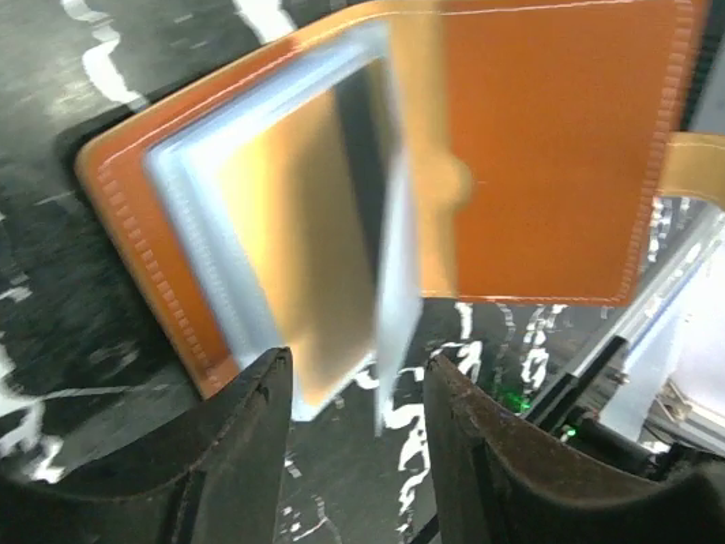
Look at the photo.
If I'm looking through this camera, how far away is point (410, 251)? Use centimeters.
19 centimeters
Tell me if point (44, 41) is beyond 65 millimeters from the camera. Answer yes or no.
Yes
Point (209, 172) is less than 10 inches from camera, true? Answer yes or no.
Yes
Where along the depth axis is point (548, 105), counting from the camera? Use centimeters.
15 centimeters
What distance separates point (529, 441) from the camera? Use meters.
0.09 meters
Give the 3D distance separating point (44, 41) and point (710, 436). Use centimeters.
73 centimeters
